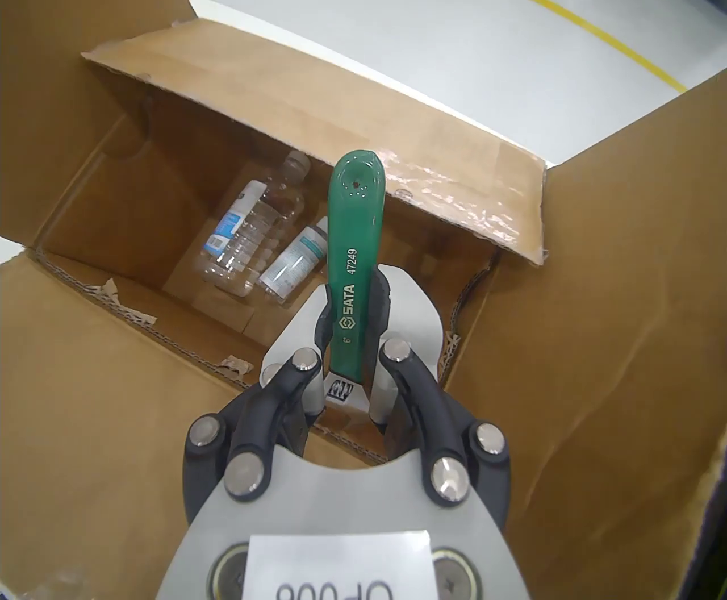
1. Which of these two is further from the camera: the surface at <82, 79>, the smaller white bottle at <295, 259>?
the smaller white bottle at <295, 259>
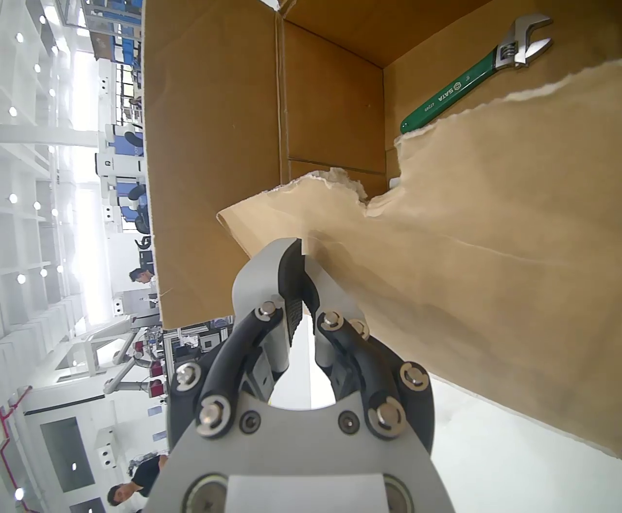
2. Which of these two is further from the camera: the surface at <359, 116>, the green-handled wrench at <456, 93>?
the surface at <359, 116>
